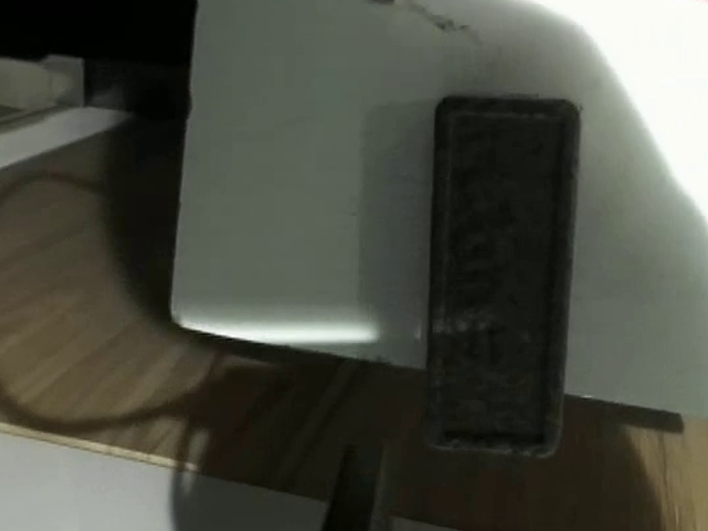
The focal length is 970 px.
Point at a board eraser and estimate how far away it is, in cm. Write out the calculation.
Location: (506, 138)
Edges: (494, 450), (508, 98)
Size in the image = sqrt((508 - 494)^2 + (450 - 98)^2) = 352 px
Actual size: about 12.8 cm
Depth = focal length * actual size / size in the image = 970 * 12.8 / 352 = 35.3 cm
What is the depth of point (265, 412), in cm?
67.2
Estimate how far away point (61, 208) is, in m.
1.01
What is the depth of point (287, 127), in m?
0.37
